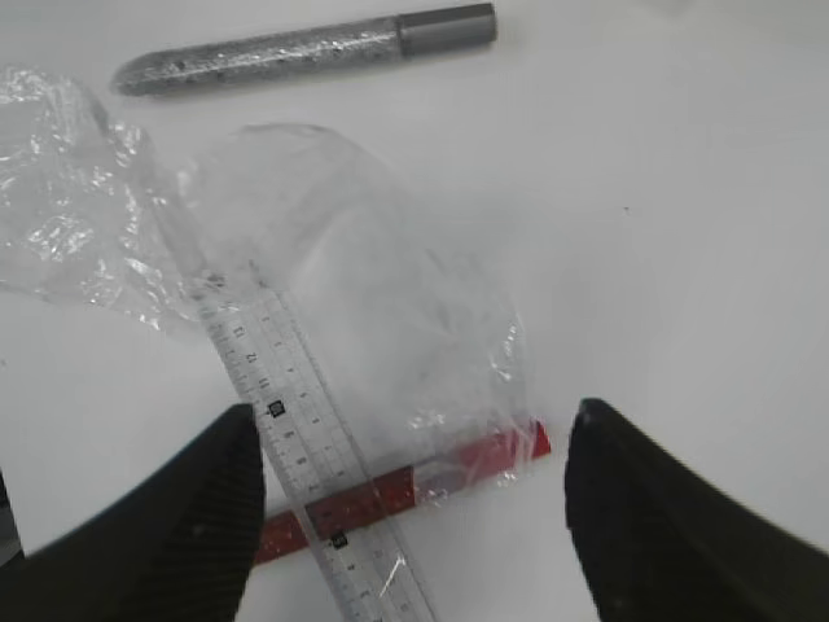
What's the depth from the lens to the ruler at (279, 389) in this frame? I'd say 23 centimetres.
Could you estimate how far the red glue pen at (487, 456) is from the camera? It's roughly 23 centimetres from the lens.
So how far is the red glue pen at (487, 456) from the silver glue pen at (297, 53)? I get 16 centimetres.
